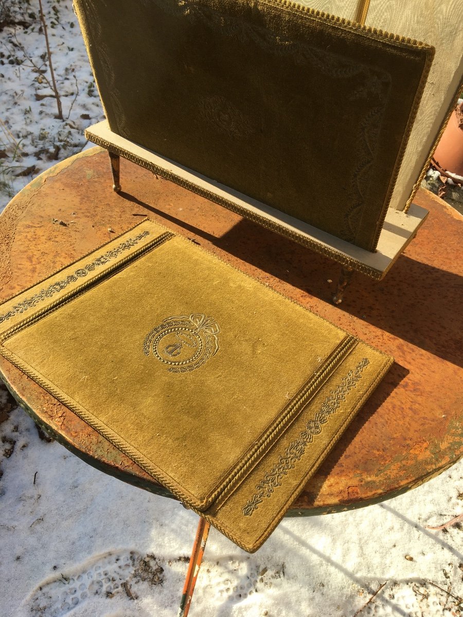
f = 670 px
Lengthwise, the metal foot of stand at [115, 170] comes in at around 45 millimetres.
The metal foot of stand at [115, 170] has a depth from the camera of 757 millimetres.
